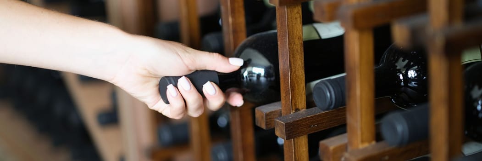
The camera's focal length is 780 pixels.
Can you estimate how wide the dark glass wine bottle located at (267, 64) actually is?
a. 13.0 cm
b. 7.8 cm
b
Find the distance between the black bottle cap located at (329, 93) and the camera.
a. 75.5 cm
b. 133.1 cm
a
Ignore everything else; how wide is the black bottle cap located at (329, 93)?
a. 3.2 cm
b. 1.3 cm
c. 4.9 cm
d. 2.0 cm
a
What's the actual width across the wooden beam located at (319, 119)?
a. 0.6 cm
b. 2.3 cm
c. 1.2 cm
b
